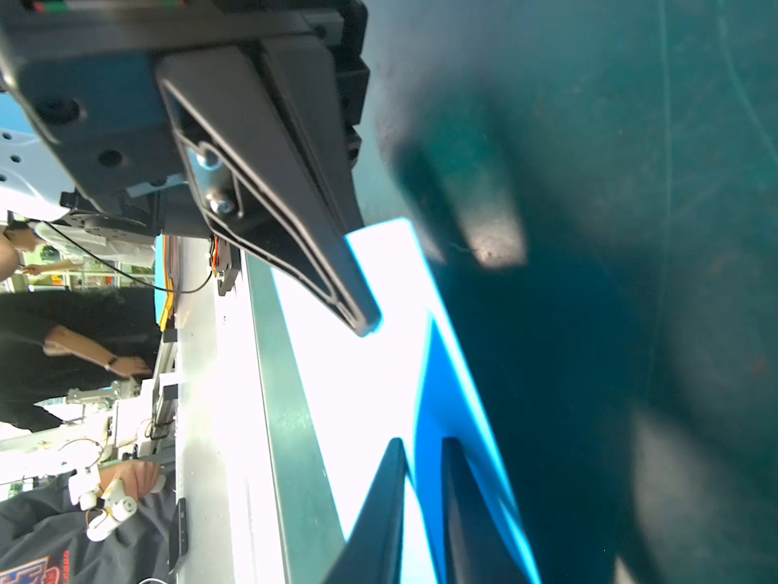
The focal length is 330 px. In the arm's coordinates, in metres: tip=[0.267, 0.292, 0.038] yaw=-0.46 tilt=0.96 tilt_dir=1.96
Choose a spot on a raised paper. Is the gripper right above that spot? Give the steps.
Raised paper: at (448, 383)
Where the gripper would land: (416, 465)
Gap right in the picture: about 0.009 m
Gap up in the picture: about 0.022 m
Picture right, in the arm's axes = (cos(yaw), sin(yaw)) = (cos(-0.46), sin(-0.46)) = (0.896, -0.444)
Picture up, in the arm's axes = (-sin(yaw), cos(yaw)) = (0.444, 0.896)
Move = gap right * picture right + gap up * picture up = 0.009 * (0.896, -0.444) + 0.022 * (0.444, 0.896) = (0.018, 0.016) m
Goal = tip + move = (0.267, 0.292) + (0.018, 0.016) = (0.285, 0.308) m
Distance to move = sqrt(0.018^2 + 0.016^2) = 0.024 m
Lined up (within 0.02 m)? 0.024 >= 0.02, so no
